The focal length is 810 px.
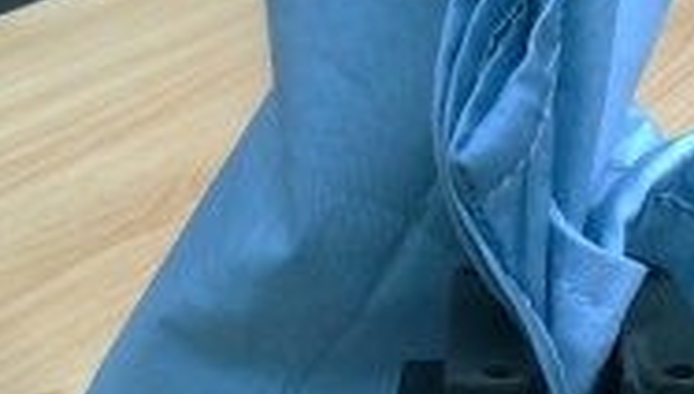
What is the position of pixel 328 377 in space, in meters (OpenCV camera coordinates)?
(-0.003, 0.029, 0.128)

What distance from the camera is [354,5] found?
0.368ft

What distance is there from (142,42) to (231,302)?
0.320 metres

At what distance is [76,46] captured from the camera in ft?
1.414

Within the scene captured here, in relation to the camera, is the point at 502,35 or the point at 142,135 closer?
the point at 502,35

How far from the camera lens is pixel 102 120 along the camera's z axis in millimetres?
390

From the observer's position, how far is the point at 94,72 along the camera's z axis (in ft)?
1.363

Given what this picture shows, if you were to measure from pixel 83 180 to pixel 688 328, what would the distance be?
1.041ft

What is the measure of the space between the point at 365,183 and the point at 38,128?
307 mm

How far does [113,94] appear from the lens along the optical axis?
0.402 metres

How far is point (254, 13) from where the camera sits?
1.440ft

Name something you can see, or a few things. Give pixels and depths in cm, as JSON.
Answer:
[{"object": "blue cloth", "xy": [506, 165], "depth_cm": 9.1}]

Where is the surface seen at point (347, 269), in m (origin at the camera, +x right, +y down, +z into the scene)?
(0.000, 0.011, 0.121)

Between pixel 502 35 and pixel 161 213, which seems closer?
pixel 502 35

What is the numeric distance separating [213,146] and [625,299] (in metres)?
0.296

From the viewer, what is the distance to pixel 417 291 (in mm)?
117

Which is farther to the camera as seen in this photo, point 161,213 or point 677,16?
point 677,16

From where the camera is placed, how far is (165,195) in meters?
0.351
